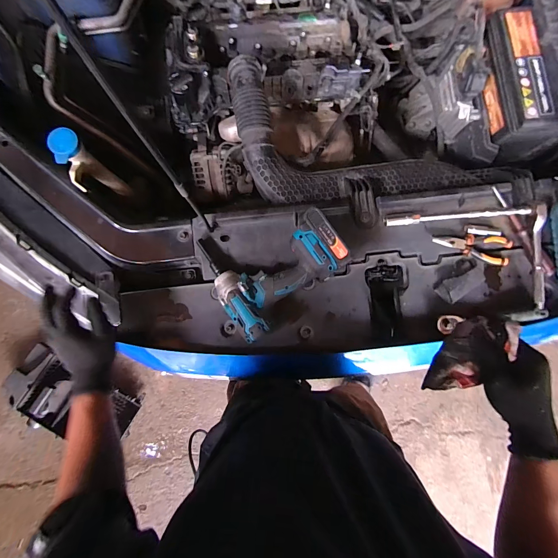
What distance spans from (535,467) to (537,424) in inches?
1.97

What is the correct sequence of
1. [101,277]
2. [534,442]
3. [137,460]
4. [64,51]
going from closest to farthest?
[534,442] < [101,277] < [64,51] < [137,460]

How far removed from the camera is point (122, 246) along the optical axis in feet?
1.867

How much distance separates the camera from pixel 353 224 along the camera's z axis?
579 mm

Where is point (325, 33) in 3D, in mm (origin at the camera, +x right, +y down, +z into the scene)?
(112, -588, 744)

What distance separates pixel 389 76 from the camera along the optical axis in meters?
0.745

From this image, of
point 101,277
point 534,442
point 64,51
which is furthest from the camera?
point 64,51

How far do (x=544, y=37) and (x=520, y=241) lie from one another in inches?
15.73

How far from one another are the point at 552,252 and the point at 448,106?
38.9cm

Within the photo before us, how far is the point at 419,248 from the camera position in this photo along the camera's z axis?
59.5 centimetres

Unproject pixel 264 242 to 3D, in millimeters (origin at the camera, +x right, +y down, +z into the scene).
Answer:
(-28, -69, 583)

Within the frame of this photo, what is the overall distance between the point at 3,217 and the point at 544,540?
891 mm

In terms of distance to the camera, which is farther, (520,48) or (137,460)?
(137,460)

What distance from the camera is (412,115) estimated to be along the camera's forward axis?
0.990 meters

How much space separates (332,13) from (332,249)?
2.033 feet

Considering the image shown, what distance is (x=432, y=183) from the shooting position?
62.8 cm

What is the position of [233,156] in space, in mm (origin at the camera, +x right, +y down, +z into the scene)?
(-113, -301, 760)

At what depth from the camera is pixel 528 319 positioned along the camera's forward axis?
22.21 inches

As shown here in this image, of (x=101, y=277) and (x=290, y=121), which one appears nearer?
(x=101, y=277)

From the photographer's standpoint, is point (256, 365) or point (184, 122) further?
point (184, 122)

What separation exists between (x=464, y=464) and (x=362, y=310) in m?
1.187

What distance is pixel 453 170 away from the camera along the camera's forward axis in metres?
0.633

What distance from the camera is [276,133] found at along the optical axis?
2.449ft
